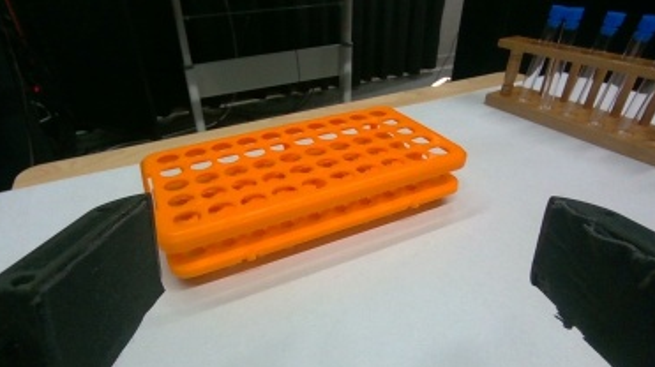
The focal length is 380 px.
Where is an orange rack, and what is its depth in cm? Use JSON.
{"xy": [260, 189], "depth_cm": 27.2}
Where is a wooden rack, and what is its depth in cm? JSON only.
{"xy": [648, 143], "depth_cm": 38.5}
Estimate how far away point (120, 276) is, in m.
0.074
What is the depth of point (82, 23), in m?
1.513
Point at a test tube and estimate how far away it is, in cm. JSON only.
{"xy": [650, 22], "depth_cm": 36.0}
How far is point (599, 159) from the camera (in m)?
0.389
